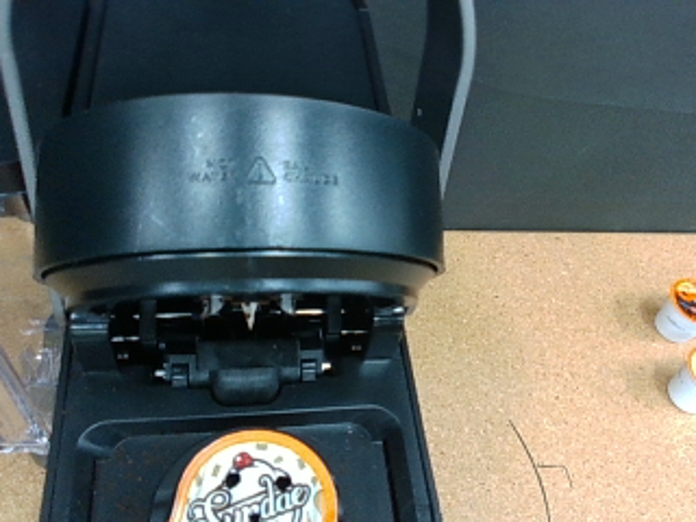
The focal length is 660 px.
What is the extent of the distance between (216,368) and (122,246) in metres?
0.074

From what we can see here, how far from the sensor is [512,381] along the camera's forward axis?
1.810 feet

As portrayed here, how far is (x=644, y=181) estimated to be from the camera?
1.944 feet

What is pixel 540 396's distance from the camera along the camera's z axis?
548 millimetres

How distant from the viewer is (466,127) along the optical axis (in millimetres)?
514

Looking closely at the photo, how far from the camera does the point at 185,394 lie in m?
0.219

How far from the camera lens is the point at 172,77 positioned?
0.258m

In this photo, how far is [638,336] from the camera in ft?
1.967

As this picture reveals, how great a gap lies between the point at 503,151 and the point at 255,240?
433 mm

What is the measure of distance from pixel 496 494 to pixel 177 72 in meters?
0.381

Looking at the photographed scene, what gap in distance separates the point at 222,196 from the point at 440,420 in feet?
1.386

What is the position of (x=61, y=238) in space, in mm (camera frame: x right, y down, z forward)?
(-63, -5, 143)

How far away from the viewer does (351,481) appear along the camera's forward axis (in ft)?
0.726

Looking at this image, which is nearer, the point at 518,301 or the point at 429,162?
the point at 429,162

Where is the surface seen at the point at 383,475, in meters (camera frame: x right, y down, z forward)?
(0.008, 0.072, 0.224)

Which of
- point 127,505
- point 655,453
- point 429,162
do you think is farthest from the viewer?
point 655,453

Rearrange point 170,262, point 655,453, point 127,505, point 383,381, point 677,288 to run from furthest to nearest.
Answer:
point 677,288 > point 655,453 > point 383,381 > point 127,505 > point 170,262

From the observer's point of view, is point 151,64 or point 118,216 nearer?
point 118,216

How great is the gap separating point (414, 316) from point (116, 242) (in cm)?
45.3

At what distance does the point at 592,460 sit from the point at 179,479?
40.8 centimetres

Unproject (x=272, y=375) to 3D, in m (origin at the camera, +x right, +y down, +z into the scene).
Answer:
(-0.029, 0.038, 0.222)

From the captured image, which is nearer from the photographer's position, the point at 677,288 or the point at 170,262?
the point at 170,262

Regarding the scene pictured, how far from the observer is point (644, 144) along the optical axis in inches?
21.36
